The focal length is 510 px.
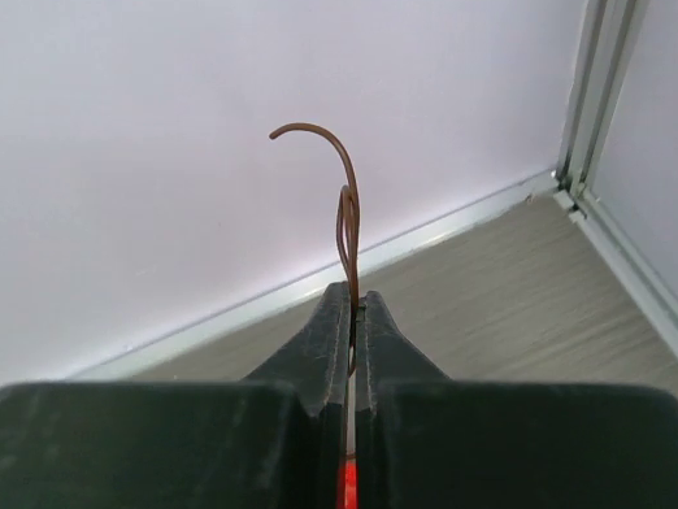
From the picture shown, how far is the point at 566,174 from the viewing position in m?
0.54

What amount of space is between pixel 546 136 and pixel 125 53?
39.2 cm

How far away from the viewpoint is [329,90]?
14.78 inches

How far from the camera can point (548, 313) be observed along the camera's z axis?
1.543 feet

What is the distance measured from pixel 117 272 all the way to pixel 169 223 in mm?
73

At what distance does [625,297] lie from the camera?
461 mm

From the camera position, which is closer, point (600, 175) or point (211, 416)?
point (211, 416)

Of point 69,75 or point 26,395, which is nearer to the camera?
point 26,395

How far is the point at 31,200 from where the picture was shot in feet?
1.22

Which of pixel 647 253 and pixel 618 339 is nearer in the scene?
pixel 618 339

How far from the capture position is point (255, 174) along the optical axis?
42.0cm

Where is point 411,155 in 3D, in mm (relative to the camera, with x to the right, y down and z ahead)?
(66, -91, 460)

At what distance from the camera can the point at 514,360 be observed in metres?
0.46

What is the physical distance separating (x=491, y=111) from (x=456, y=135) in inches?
1.48

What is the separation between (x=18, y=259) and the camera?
1.350 ft

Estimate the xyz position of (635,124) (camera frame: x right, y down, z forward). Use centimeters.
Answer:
(26.1, -11.5, 42.8)

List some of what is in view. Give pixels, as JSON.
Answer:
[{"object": "single thin brown wire", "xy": [350, 201]}]

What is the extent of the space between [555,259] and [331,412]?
0.48m
